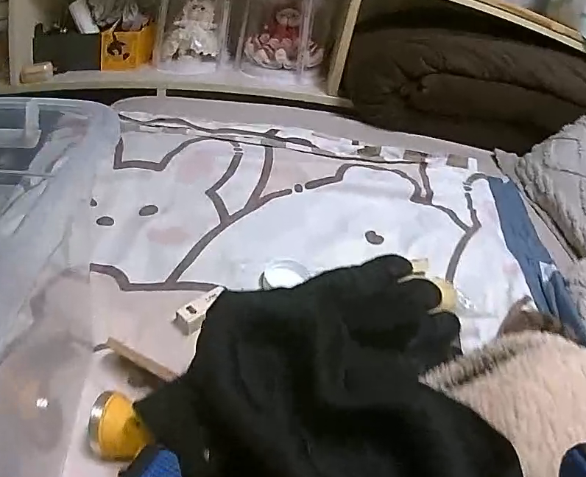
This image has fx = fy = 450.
Q: How far off is the surface at (570, 385) from whoever took this picture?
A: 7.9 inches
Q: What's the 3D distance the surface at (570, 385) to the surface at (531, 92)?
A: 28.1 inches
Q: Please tell me the depth of the surface at (531, 92) as seen from the camera.
A: 29.2 inches
Q: The surface at (372, 87) is how far from the camera?
A: 30.8 inches
